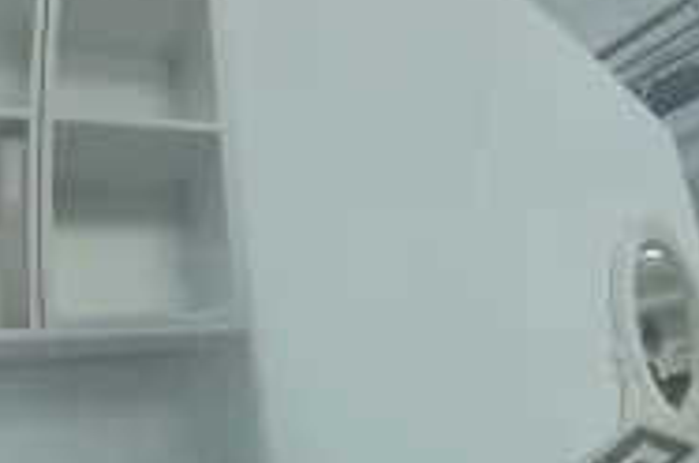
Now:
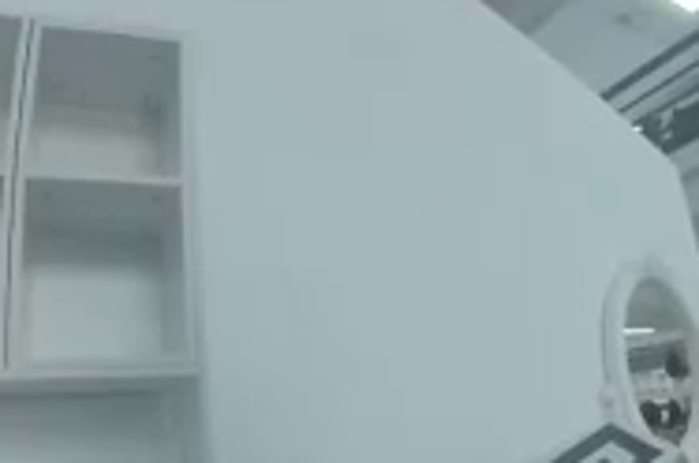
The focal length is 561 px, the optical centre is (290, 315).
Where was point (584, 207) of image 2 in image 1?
[591, 168]
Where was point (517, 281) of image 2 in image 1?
[533, 241]
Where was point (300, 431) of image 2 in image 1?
[335, 392]
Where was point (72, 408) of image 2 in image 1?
[100, 374]
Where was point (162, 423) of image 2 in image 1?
[200, 386]
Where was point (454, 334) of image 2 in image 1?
[477, 292]
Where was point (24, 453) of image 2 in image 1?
[50, 424]
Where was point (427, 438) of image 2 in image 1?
[456, 398]
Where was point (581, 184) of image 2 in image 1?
[587, 146]
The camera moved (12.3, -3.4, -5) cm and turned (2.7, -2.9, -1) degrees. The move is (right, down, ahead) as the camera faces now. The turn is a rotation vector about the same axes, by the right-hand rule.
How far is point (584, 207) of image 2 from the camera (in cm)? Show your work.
Same point in image 1: (591, 168)
Lens distortion: too large to triangulate
Estimated depth ~ 181.9 cm
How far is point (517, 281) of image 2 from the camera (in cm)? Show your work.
Same point in image 1: (533, 241)
Lens distortion: too large to triangulate
Estimated depth ~ 157.0 cm
